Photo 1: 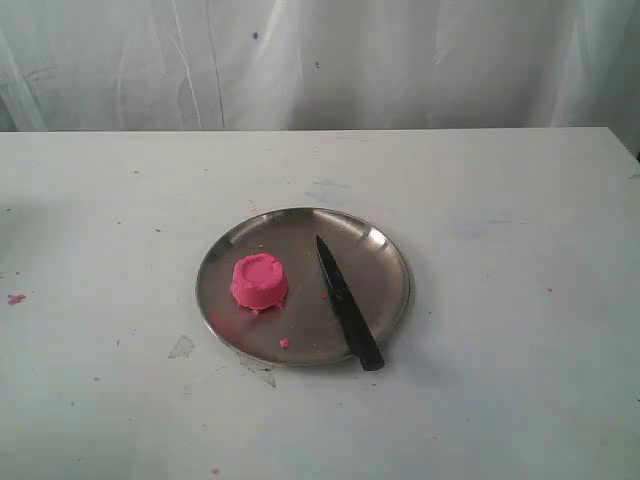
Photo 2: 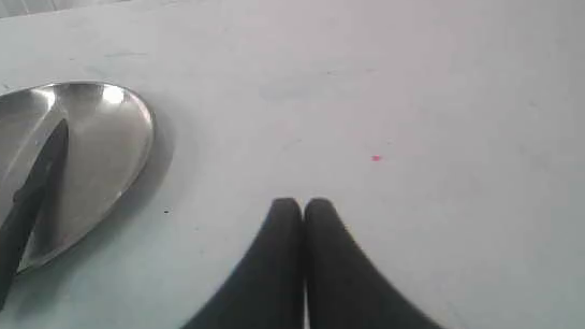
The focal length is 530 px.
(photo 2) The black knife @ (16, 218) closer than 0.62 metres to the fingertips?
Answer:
Yep.
